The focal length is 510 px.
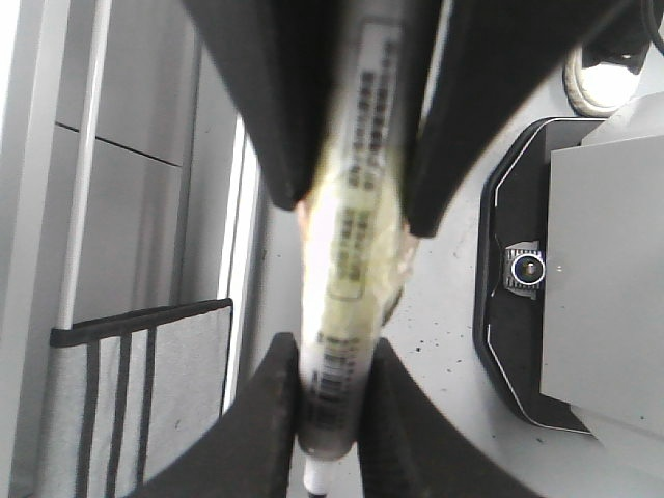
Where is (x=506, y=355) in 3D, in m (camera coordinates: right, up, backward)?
(0.285, -0.208, -0.841)

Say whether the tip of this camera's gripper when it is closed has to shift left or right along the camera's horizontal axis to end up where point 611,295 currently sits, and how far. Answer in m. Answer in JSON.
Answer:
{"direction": "right", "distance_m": 0.334}

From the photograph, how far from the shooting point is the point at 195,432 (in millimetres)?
542

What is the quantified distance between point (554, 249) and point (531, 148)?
0.180 meters

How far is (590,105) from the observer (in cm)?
88.9

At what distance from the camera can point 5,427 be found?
0.917ft

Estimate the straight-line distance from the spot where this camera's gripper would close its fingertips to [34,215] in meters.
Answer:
0.250

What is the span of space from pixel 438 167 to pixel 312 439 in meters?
0.063

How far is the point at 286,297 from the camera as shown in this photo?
3.367 ft

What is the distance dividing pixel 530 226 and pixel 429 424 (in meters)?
0.809

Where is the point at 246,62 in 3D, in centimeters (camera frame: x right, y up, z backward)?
(-1.0, 2.0, -6.2)

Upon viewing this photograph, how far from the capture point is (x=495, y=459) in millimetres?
940

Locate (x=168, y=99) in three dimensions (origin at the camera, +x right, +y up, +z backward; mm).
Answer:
(-296, 233, -929)

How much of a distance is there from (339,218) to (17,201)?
9.28 inches

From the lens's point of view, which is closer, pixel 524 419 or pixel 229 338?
pixel 229 338

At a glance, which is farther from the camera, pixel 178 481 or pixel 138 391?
pixel 138 391

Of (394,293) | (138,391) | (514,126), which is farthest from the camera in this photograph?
(514,126)

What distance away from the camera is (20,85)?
247 mm

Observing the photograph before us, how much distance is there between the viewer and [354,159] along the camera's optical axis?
7.2 cm

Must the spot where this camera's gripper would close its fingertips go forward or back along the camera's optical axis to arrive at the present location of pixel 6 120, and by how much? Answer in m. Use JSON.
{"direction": "forward", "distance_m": 0.123}

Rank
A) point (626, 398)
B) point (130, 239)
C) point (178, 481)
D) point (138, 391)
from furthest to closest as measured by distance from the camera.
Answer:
point (130, 239) > point (626, 398) > point (138, 391) > point (178, 481)

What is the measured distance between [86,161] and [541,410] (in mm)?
775

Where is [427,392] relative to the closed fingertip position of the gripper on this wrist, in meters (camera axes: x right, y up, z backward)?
(0.179, -0.275, -0.845)

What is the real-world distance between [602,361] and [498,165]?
1.283 ft

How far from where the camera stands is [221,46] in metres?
0.061

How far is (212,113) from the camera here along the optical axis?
107.4cm

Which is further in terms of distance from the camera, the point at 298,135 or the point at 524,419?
the point at 524,419
